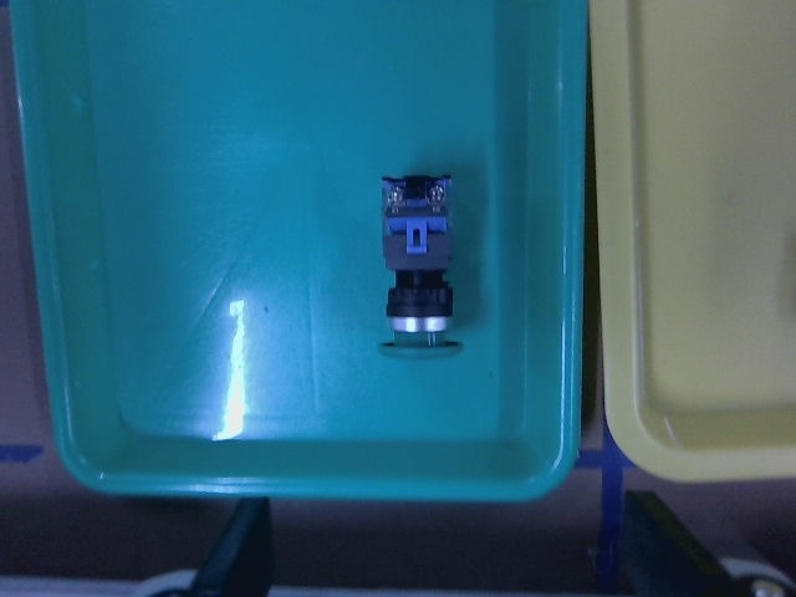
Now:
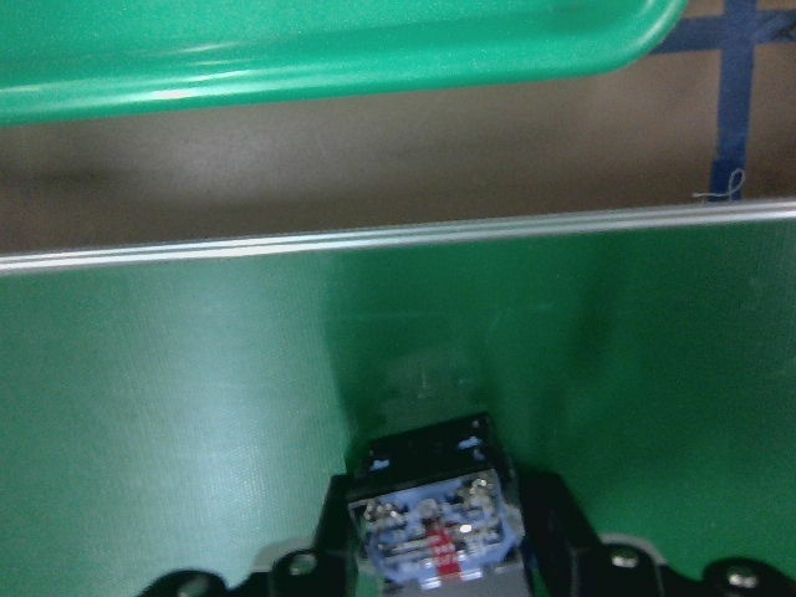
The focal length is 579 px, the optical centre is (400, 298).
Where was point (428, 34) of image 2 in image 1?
[416, 455]
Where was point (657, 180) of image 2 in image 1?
[563, 541]
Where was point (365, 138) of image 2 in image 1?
[373, 499]
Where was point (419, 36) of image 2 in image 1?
[411, 458]
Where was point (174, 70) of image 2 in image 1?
[257, 470]
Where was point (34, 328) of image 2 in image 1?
out of view
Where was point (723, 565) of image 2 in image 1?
on the gripper
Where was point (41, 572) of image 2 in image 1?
out of view
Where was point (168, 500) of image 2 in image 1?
out of view
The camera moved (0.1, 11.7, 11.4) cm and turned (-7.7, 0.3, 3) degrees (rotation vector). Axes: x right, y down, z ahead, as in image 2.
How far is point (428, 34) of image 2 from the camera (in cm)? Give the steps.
Match in image 1: (416, 455)
Lens distortion: small
Corrected for the turn = (416, 455) rotated by (7.7, -0.3, -3) degrees = (419, 373)
Disparity in y = 373 - 34 = 339 px
Pixels from centre = 373 - 298 = 75 px
Depth = (focal length * move down - pixels from centre * move ahead) / disparity = (579 * 11.7 - 75 * 11.4) / 339 = (6774.3 - 855) / 339 = 5919.3 / 339 = 17.5 cm
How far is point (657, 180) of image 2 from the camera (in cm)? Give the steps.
Match in image 1: (563, 541)
Lens distortion: small
Corrected for the turn = (563, 541) rotated by (7.7, -0.3, -3) degrees = (563, 445)
Disparity in y = 445 - 180 = 265 px
Pixels from centre = 445 - 298 = 147 px
Depth = (focal length * move down - pixels from centre * move ahead) / disparity = (579 * 11.7 - 147 * 11.4) / 265 = (6774.3 - 1675.8) / 265 = 5098.5 / 265 = 19.2 cm
